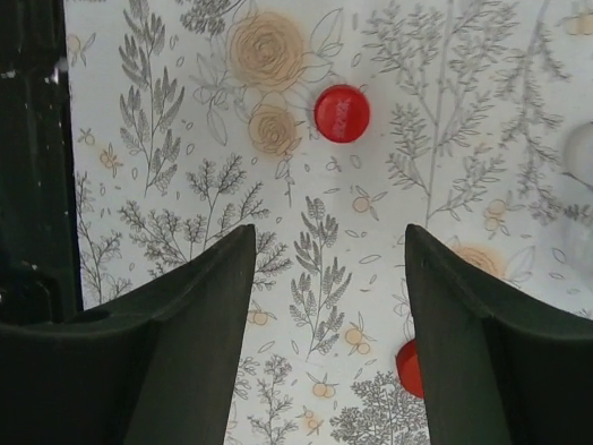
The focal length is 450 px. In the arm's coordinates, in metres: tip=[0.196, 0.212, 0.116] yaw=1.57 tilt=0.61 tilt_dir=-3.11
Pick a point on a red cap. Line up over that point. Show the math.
Red cap: at (342, 113)
Spot straight below the gripper: (335, 164)
Error right in the picture ≈ 0.003 m
Error up in the picture ≈ 0.030 m
Picture right, in the arm's axes = (cos(yaw), sin(yaw)) = (cos(1.57), sin(1.57)) = (0.001, 1.000)
Picture up, in the arm's axes = (-sin(yaw), cos(yaw)) = (-1.000, 0.001)
Move = error right * picture right + error up * picture up = 0.003 * (0.001, 1.000) + 0.030 * (-1.000, 0.001) = (-0.030, 0.003) m
Target = tip + move = (0.196, 0.212) + (-0.030, 0.003) = (0.166, 0.215) m
Distance to move = sqrt((-0.030)^2 + 0.003^2) = 0.030 m
Lined up to begin with (within 0.02 m)? 0.030 >= 0.02, so no
